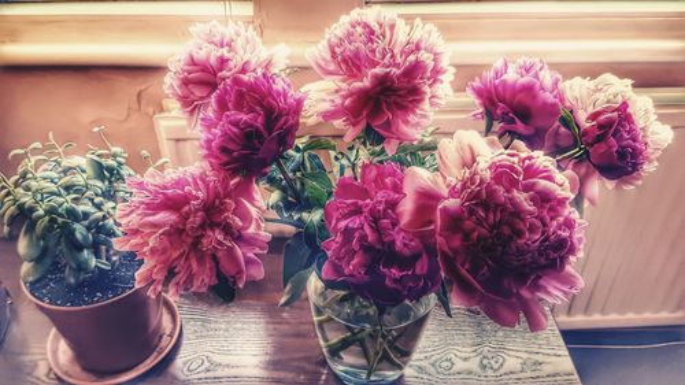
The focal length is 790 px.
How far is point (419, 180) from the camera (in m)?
0.600
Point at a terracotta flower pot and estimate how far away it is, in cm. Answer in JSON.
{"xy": [108, 329], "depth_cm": 80.5}
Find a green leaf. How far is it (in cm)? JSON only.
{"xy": [295, 258], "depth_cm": 72.4}
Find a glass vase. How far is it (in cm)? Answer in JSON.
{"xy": [366, 333], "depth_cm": 77.2}
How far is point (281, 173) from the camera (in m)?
0.703
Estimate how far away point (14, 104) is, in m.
0.990
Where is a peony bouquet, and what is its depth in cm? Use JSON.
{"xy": [384, 181], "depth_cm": 62.2}
